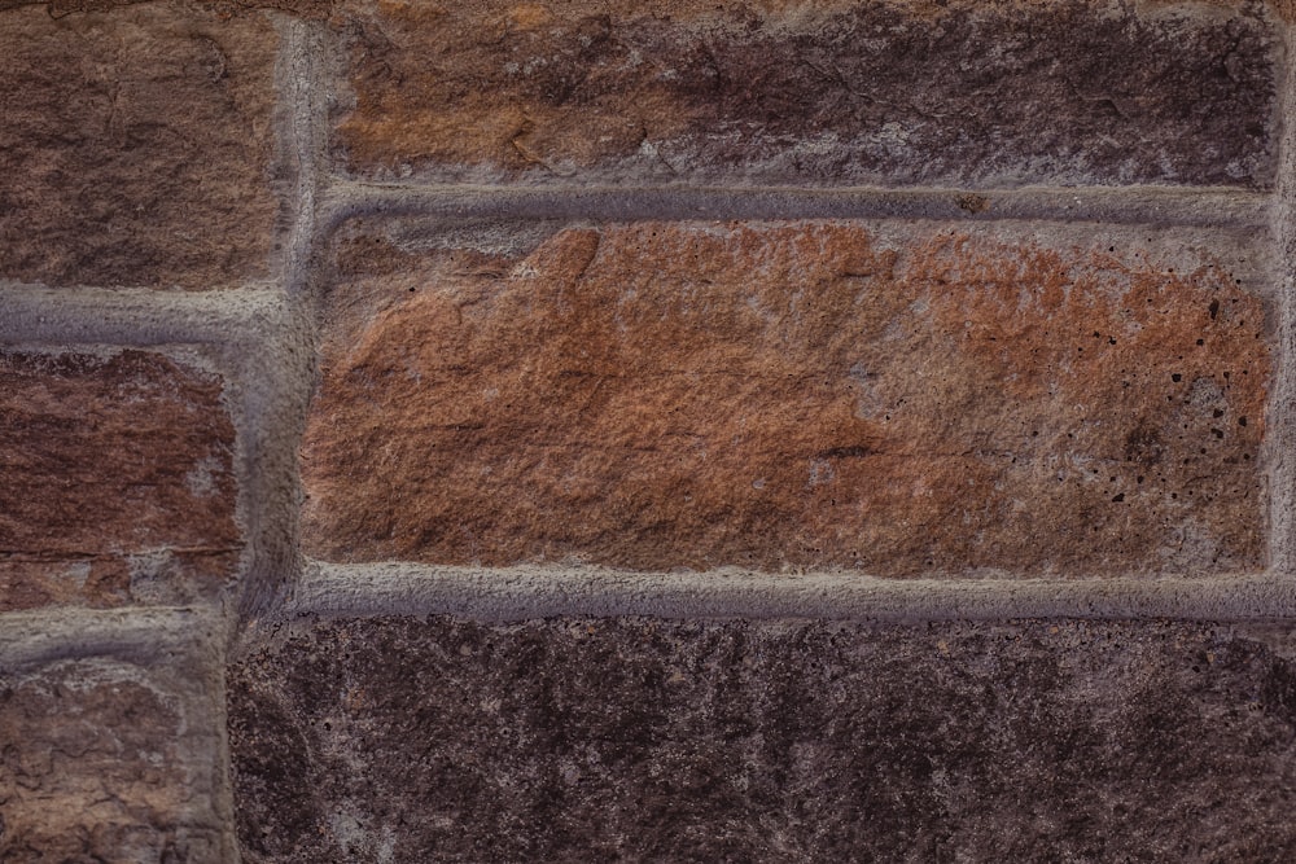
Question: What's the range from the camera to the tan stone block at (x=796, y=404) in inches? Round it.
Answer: Approximately 20 inches.

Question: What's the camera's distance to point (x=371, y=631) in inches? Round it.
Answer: Somewhere near 21 inches.

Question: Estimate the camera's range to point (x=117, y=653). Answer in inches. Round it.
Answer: Point (x=117, y=653) sits about 21 inches away.

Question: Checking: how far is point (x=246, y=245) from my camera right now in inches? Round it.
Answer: Looks like 20 inches.

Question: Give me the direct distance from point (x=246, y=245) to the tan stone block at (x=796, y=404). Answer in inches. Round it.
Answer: Around 10 inches.

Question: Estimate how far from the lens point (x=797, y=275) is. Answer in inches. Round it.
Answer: Depth: 20 inches.

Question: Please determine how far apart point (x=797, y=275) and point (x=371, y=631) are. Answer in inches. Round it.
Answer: ~9 inches

